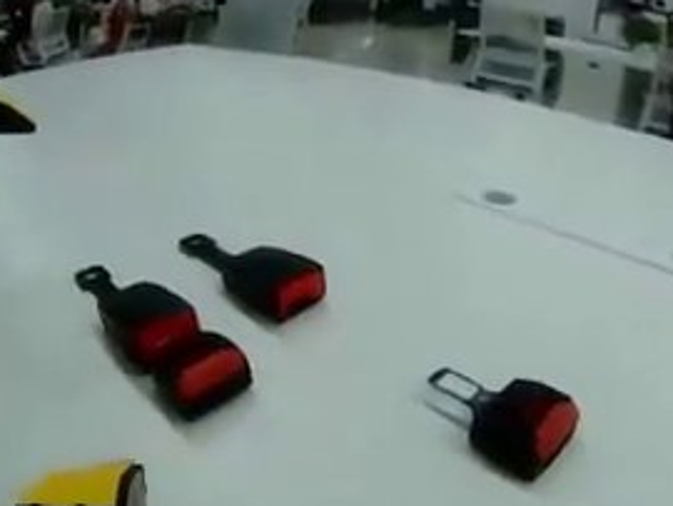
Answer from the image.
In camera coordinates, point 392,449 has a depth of 27.9cm.
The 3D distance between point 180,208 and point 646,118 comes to 284.9cm.
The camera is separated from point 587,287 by 44.3cm.
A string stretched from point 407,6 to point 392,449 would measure 644.0cm.
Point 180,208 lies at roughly 56.9cm from the camera.
